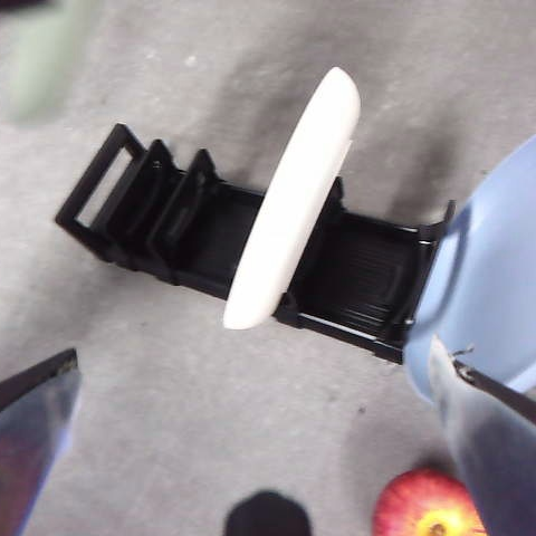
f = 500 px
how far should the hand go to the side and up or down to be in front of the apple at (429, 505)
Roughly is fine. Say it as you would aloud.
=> ten centimetres to the right / seventeen centimetres down
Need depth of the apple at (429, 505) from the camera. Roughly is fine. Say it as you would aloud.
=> thirty centimetres
